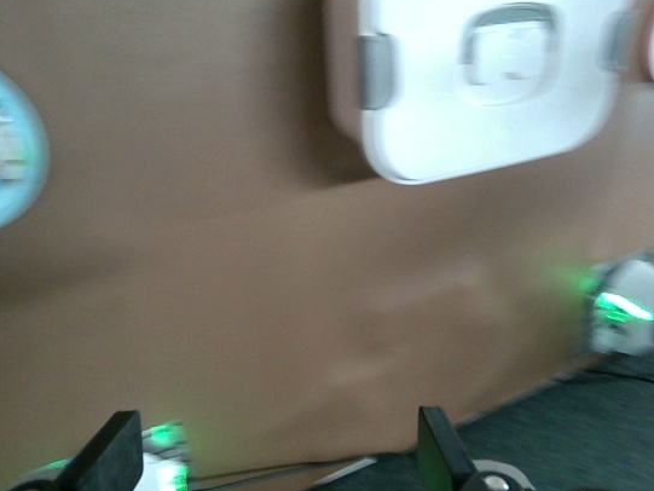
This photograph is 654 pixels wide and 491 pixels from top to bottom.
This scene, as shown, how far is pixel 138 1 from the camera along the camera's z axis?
17.95 inches

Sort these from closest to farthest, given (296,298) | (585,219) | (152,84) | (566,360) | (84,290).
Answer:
(152,84) → (84,290) → (296,298) → (585,219) → (566,360)

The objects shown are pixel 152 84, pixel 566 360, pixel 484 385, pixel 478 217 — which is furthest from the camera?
pixel 566 360

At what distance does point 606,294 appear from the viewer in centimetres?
98.3

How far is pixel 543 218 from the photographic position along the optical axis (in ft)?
2.755

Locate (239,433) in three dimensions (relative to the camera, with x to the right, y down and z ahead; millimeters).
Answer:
(-137, 295, 731)

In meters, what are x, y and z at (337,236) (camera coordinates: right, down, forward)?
(0.015, -0.013, 0.667)

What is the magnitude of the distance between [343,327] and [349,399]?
15.4 cm

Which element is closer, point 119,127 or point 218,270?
point 119,127

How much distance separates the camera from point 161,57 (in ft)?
1.588

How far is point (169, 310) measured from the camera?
1.967 ft

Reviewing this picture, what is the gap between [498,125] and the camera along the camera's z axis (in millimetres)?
514

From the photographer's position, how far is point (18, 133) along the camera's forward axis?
44.5cm

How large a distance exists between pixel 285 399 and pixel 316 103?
0.456 meters

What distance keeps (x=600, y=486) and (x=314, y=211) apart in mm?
791

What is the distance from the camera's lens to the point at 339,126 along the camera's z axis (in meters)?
0.567

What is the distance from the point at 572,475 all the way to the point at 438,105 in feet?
2.733

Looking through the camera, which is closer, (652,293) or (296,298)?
(296,298)

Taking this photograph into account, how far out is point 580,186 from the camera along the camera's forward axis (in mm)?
849

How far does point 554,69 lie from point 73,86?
20.02 inches

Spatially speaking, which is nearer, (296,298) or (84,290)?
(84,290)

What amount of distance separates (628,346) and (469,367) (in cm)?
36.3

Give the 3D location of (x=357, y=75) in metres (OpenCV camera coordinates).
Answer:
(0.028, -0.157, 0.431)
